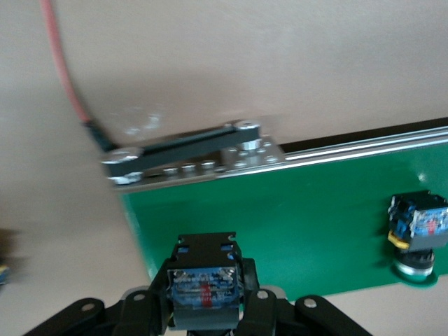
the spot at (416, 265) or the button at pixel (204, 288) farther away: the spot at (416, 265)
the spot at (87, 155) camera range: 258 mm
estimated 3D distance, the spot at (416, 265) to the spot at (13, 98): 382 mm
estimated depth of the spot at (377, 143): 218 mm
